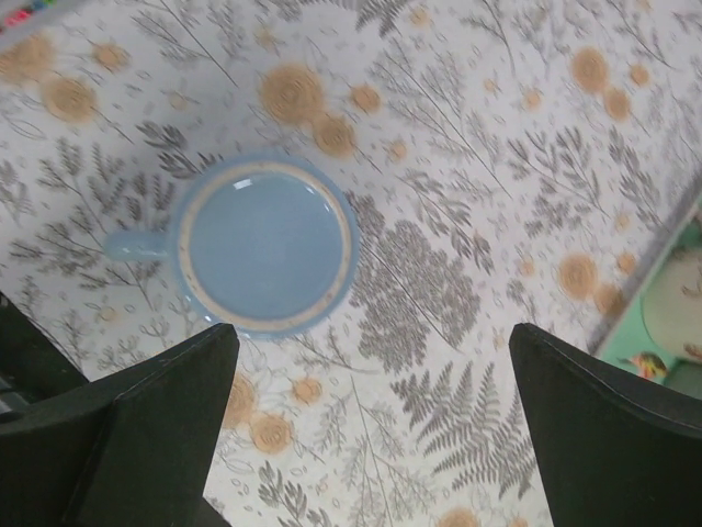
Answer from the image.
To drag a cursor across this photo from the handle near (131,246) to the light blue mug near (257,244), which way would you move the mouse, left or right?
right
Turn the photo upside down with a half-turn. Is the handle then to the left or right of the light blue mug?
right
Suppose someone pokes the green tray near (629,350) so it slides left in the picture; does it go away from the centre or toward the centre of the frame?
toward the centre
